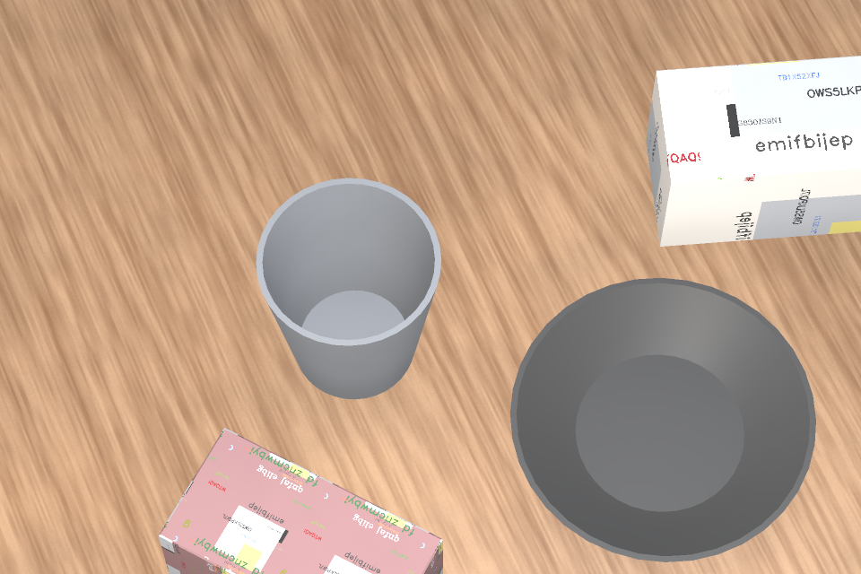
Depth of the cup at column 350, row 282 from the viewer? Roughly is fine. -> 1.3 meters
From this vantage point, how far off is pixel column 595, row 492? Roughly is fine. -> 1.3 meters
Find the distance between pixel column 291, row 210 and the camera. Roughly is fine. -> 1.3 meters
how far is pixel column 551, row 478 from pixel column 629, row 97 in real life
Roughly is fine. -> 0.2 meters
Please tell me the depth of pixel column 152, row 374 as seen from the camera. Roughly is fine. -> 1.3 meters
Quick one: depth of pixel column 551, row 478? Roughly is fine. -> 1.3 meters
